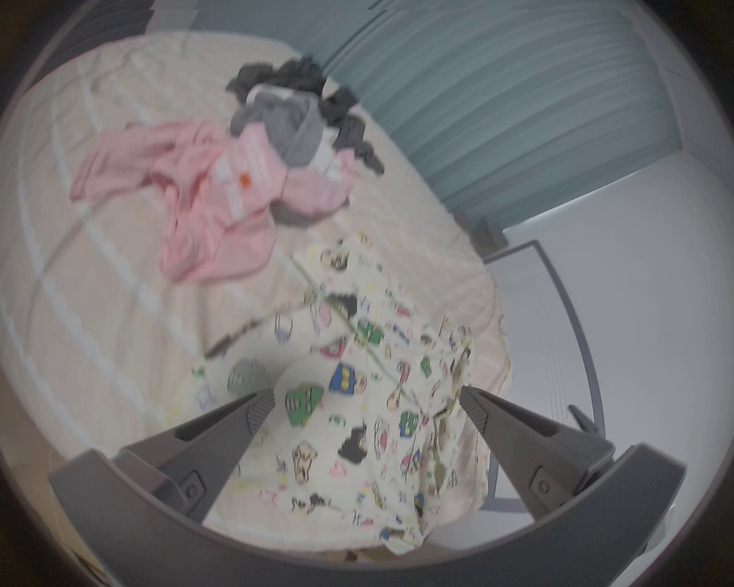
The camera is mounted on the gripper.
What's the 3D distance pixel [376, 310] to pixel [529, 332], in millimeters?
around 912 millimeters

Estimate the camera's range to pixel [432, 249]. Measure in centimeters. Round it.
around 64 centimeters

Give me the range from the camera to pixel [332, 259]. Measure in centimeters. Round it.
around 30 centimeters

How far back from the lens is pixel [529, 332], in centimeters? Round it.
around 78 centimeters

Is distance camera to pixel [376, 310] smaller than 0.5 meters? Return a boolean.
true

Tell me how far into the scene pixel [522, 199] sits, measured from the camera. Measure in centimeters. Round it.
around 118 centimeters

